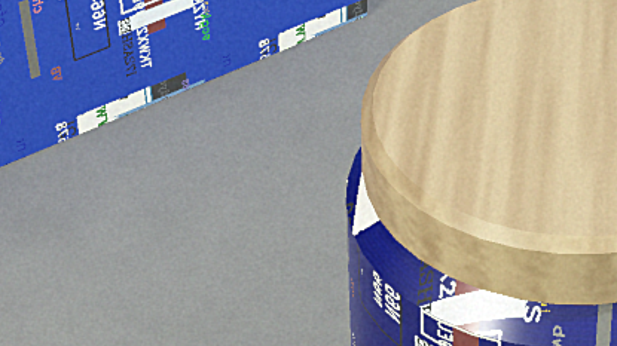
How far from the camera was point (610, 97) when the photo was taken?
0.343 metres

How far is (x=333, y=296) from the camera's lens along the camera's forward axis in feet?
1.550

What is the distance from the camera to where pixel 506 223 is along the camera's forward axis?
1.049ft

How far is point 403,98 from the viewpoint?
345mm

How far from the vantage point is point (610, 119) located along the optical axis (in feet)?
1.110

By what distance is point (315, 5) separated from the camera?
542 mm

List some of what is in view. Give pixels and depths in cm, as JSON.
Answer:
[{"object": "jar", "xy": [562, 293], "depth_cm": 32.2}]
